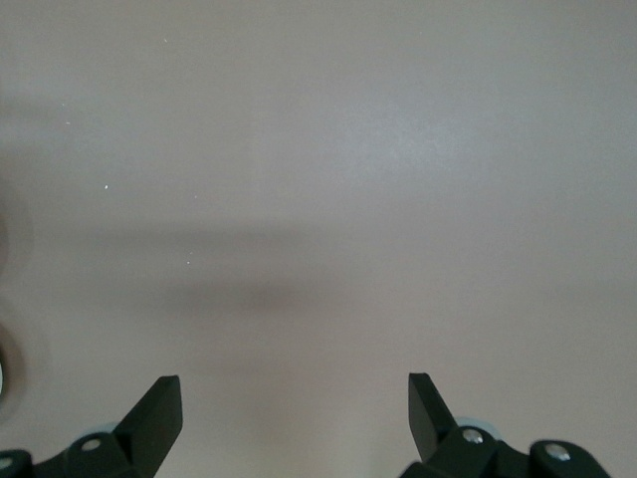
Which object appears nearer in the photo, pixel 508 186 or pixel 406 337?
pixel 508 186

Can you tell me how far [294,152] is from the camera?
0.539 meters

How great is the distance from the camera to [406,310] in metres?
0.570

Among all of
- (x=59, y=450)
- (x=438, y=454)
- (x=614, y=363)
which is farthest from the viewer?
(x=59, y=450)

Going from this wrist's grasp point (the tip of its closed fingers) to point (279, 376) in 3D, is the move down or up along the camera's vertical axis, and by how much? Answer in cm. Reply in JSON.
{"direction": "down", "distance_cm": 15.1}

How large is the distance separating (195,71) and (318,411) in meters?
0.534

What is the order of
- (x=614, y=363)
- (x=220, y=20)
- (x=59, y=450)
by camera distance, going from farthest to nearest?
(x=59, y=450)
(x=614, y=363)
(x=220, y=20)

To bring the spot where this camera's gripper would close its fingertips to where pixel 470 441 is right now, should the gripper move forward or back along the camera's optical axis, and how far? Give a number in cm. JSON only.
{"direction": "back", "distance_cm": 6.3}

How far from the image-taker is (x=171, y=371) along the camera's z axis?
23.57 inches

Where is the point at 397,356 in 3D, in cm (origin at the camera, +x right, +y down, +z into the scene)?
(11.6, 17.5, 58.3)

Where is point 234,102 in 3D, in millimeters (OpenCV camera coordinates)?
(-120, -191, 531)

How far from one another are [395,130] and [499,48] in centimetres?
17.2

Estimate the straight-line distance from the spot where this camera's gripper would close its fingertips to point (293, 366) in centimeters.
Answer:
44.9

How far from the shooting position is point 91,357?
1.969ft

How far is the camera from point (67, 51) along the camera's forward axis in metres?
0.527

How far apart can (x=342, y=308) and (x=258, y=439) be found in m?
0.259

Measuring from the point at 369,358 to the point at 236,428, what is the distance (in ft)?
0.799

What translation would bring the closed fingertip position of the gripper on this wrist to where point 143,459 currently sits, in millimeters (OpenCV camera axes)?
(-44, 8, -45)

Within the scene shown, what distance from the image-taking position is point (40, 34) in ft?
1.723

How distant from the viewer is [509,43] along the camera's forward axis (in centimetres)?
50.6

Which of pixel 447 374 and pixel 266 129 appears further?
pixel 447 374

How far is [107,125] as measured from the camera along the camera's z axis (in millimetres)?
542

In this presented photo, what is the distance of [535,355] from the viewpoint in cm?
57.4

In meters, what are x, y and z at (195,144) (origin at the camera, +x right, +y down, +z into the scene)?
(-0.177, -0.135, 0.542)

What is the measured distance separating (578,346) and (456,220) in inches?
10.58

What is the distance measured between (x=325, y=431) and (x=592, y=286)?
1.498ft
